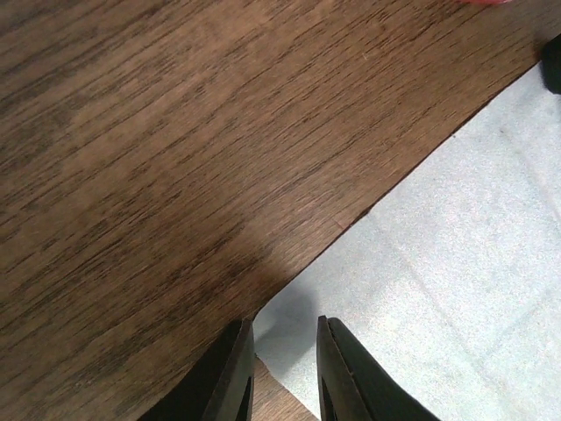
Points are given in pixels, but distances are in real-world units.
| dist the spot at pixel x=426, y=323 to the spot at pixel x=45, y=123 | 4.8 inches |
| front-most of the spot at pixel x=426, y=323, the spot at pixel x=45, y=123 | The spot at pixel x=45, y=123 |
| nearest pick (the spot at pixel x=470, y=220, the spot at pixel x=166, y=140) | The spot at pixel x=166, y=140 |
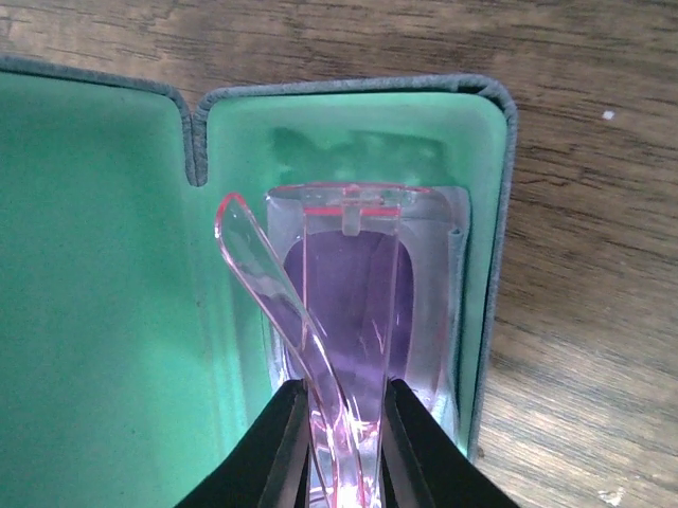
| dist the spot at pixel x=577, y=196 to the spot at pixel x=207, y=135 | 3.3 inches |
